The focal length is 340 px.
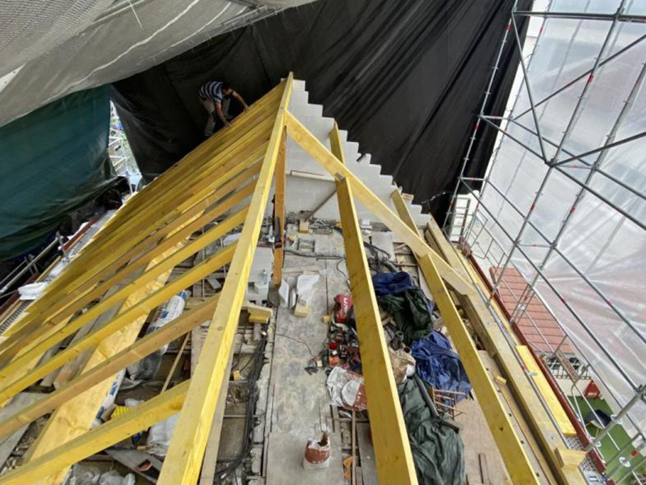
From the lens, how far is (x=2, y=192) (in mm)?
4152

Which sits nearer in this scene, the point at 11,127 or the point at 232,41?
the point at 11,127

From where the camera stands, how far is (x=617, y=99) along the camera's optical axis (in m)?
4.10

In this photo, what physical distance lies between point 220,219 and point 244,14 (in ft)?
14.2

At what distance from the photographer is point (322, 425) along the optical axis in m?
4.14

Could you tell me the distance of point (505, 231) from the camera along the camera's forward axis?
6.08 m

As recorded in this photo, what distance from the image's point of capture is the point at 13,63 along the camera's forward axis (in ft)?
3.91

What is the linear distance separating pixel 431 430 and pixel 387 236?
13.3ft

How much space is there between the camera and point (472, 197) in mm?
7645

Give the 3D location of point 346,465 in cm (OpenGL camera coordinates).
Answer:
(27, -248, -380)

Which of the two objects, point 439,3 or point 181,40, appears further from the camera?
point 439,3

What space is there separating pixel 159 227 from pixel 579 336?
5303 mm

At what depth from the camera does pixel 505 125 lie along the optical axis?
675 cm

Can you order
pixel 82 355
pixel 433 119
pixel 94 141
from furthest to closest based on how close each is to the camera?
pixel 433 119
pixel 94 141
pixel 82 355

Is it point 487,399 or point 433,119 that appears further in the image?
point 433,119

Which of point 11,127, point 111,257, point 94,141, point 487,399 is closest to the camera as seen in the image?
point 487,399

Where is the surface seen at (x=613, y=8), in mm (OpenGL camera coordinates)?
(3621, 2921, -4266)

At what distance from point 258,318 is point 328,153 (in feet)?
9.37

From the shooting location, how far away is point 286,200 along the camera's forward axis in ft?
23.7

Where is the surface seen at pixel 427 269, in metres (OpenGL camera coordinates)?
(1.05, -0.27, -3.44)

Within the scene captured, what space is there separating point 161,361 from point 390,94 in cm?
599

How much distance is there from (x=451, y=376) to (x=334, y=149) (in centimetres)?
365

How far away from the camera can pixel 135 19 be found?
1771 millimetres
